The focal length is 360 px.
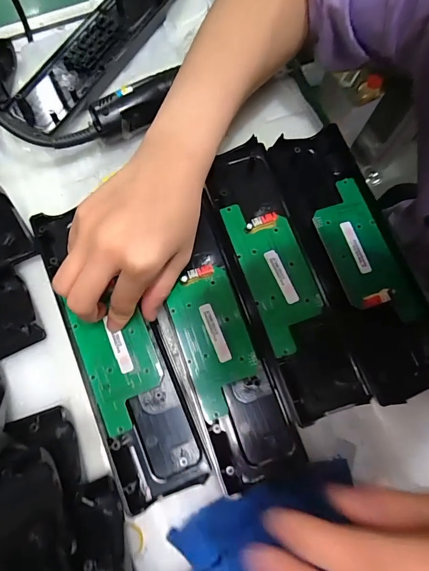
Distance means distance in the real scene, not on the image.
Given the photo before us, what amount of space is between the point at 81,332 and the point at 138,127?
19.1 centimetres

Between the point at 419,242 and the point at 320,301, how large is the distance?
8.00 inches

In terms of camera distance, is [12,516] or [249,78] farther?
[249,78]

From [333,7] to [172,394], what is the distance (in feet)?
1.048

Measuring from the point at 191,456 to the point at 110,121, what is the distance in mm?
291

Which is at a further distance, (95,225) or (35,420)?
(35,420)

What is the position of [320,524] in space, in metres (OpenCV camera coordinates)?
(0.044, 0.100, 0.152)

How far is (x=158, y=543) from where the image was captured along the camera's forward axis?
0.268m

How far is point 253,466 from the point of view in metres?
0.275

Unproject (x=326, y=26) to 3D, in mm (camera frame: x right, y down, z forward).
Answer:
(89, -206, 290)

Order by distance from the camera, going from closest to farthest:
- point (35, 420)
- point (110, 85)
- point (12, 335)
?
1. point (35, 420)
2. point (12, 335)
3. point (110, 85)

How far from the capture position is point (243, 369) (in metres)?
0.293

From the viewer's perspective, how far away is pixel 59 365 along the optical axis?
0.978 feet

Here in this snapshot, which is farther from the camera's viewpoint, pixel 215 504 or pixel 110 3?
pixel 110 3

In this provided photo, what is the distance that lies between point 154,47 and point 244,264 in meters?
0.254

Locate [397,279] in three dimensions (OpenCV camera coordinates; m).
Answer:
(0.157, -0.005, 0.312)

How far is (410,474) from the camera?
0.282 m

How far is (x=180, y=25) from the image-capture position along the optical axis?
0.382 metres

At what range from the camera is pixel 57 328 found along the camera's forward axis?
30.3 cm

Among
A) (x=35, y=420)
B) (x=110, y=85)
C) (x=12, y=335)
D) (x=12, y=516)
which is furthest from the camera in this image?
(x=110, y=85)

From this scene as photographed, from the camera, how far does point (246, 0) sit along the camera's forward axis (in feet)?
0.947

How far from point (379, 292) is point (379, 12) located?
0.207 metres

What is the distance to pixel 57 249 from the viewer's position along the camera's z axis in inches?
12.45
